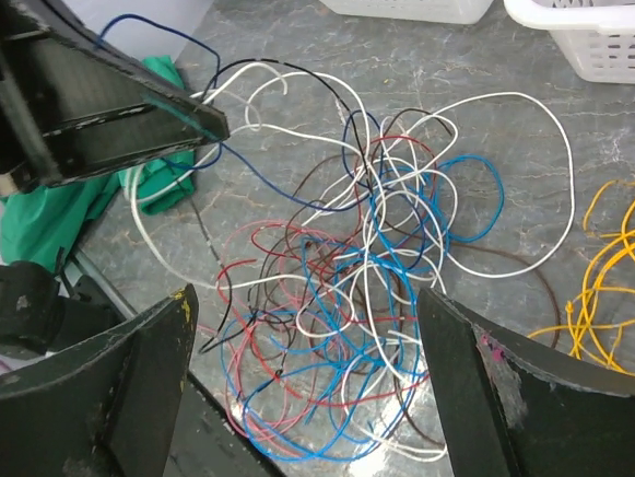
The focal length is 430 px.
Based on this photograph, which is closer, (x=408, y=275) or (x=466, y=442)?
(x=466, y=442)

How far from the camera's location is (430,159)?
0.38m

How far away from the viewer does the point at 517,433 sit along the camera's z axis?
7.9 centimetres

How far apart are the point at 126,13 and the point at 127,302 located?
1.544 ft

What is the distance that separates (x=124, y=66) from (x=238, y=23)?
501mm

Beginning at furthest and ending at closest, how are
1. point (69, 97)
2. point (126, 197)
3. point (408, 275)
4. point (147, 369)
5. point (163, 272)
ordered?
point (126, 197), point (163, 272), point (408, 275), point (69, 97), point (147, 369)

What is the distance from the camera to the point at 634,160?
0.29 metres

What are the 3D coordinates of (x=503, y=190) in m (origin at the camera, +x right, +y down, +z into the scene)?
(0.144, -0.037, 0.331)

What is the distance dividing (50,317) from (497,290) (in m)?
0.43

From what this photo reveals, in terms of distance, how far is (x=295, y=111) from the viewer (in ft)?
1.60

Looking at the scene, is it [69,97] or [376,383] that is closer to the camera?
[69,97]

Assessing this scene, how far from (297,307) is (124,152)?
224mm

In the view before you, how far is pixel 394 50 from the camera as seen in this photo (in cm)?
44.5

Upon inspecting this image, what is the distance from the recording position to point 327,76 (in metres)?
0.48

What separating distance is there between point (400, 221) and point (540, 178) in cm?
11.1

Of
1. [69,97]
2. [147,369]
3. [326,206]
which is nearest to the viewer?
[147,369]

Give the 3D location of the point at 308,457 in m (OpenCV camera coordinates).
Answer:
(-0.007, 0.172, 0.332)

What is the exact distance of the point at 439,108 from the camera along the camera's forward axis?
15.33 inches

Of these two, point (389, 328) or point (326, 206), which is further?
point (326, 206)

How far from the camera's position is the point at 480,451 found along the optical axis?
9.6cm

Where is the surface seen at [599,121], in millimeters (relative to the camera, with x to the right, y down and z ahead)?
(207, -86, 313)

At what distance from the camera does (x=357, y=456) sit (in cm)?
31.4

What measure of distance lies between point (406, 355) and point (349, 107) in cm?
25.9
